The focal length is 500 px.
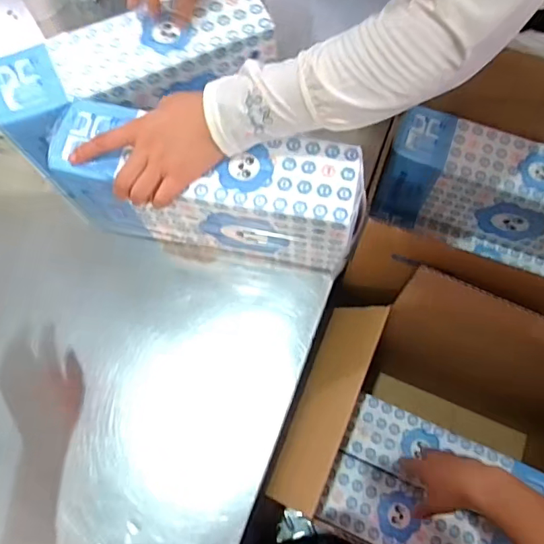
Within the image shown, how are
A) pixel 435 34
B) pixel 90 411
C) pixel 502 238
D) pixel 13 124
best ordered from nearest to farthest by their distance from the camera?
pixel 435 34 < pixel 13 124 < pixel 90 411 < pixel 502 238

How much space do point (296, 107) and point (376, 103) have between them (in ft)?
0.235

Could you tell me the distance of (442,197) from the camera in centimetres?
72.5

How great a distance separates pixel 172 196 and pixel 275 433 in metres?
0.292

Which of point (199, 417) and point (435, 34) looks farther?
point (199, 417)

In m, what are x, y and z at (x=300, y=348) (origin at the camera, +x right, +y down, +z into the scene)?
(0.036, 0.095, 0.614)

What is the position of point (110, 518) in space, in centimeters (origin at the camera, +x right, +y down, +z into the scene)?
(-17.6, 27.0, 55.9)

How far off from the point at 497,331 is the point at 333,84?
0.850m

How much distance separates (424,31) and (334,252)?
0.825 ft

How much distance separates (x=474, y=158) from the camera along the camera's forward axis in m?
0.664

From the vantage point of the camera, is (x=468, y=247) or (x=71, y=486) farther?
(x=468, y=247)

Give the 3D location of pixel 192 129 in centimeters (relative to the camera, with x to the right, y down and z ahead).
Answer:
(-7.8, -14.1, 49.6)

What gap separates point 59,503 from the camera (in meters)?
0.562

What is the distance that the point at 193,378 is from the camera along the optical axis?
2.071 feet

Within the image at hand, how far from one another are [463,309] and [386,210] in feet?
1.730

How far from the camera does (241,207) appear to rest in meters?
0.499

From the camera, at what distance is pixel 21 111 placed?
0.539m

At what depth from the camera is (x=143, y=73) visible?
1.816 ft

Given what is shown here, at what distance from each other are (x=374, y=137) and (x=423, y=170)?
0.084 meters

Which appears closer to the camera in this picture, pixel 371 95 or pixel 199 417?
pixel 371 95

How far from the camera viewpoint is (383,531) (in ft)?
2.160

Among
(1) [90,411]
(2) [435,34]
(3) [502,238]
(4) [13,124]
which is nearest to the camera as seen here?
(2) [435,34]

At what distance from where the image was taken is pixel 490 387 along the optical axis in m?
1.116
